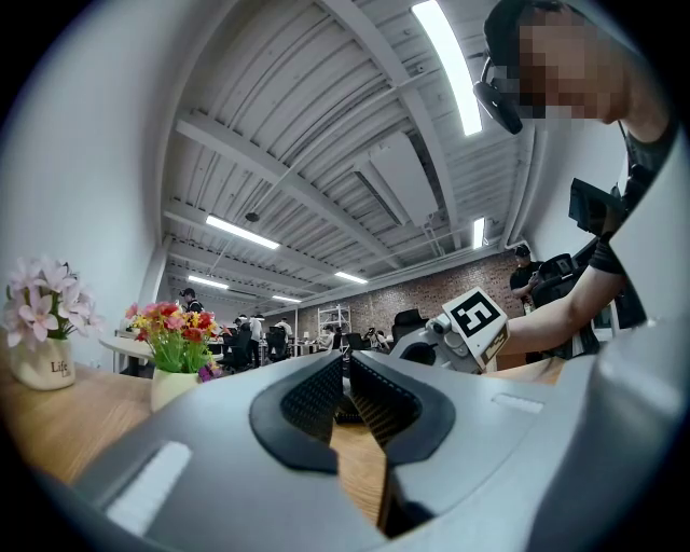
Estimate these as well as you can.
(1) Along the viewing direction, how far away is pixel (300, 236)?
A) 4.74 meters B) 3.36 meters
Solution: B
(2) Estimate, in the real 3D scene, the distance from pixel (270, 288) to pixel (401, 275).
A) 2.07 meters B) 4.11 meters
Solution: B
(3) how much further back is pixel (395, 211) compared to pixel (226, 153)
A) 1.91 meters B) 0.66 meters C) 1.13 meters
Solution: C
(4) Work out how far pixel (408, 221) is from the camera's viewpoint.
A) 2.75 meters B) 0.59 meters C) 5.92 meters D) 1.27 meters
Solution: A
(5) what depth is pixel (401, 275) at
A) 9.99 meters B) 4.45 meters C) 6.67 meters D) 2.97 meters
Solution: B
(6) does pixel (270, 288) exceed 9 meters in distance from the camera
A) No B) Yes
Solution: A
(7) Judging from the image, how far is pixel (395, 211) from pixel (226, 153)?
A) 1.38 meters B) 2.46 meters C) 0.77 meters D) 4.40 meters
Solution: B
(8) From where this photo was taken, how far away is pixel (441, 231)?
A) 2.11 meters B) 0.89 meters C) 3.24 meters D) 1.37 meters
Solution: C
